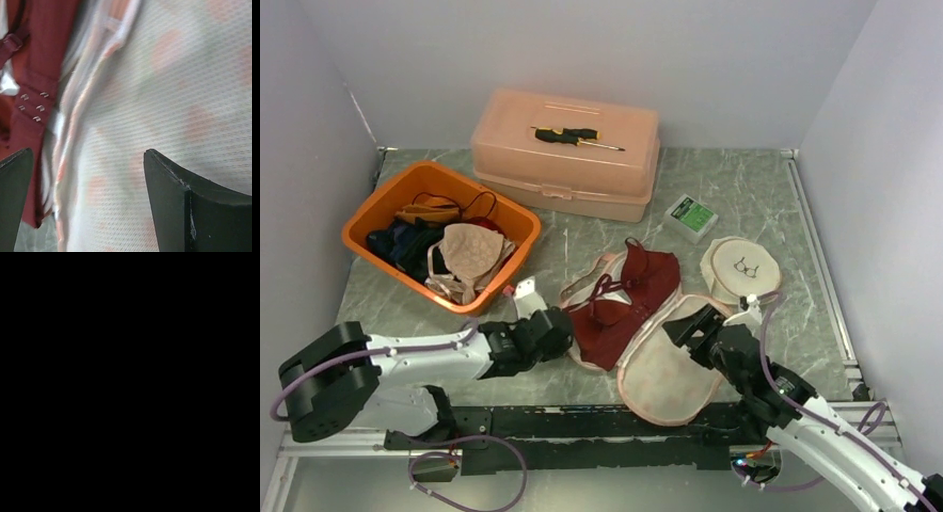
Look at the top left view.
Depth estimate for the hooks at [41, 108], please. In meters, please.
0.229
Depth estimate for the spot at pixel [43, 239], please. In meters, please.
0.289
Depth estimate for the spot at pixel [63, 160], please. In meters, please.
0.241
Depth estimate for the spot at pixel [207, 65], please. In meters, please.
0.151
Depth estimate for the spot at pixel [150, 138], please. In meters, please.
0.180
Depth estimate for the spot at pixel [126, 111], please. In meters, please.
0.192
